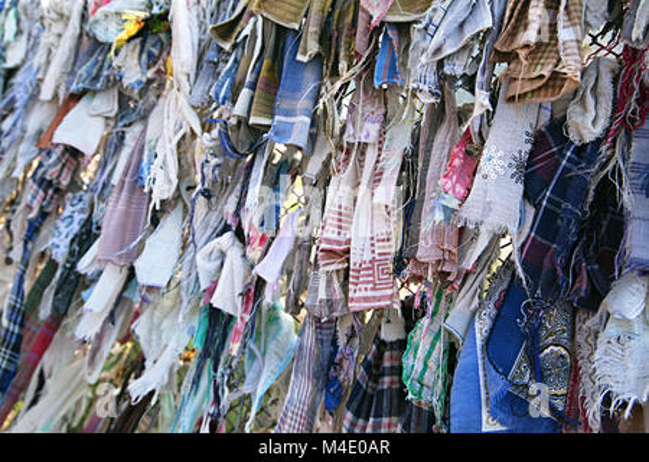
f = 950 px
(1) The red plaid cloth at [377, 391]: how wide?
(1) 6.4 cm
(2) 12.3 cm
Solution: 1
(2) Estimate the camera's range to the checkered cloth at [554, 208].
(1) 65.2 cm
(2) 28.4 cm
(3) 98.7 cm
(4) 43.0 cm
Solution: 3
